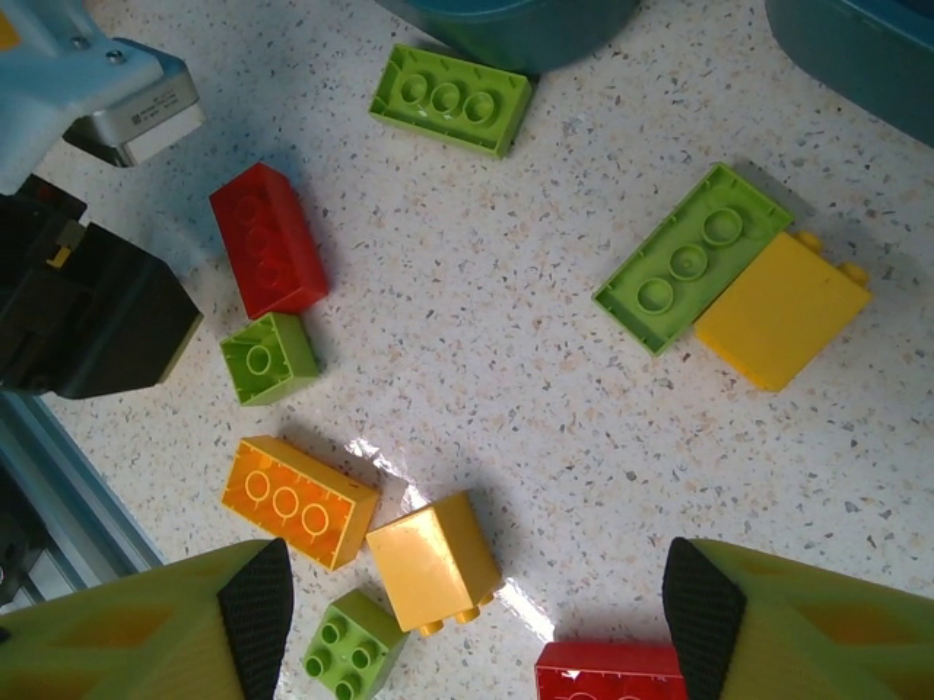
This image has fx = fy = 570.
Moving the orange three-stud brick at (299, 500) over to the red brick at (606, 674) requires a horizontal shift in the frame to the right.
If the robot picked up the red brick at (606, 674), it would carry it to the square yellow brick at (434, 562) by moving it to the left in the frame.
The small green brick at (346, 652) sits, compared with the red brick at (606, 674), to the left in the photo.
Sliding the square yellow brick at (434, 562) over to the red brick at (606, 674) would move it in the image in this vertical direction: down.
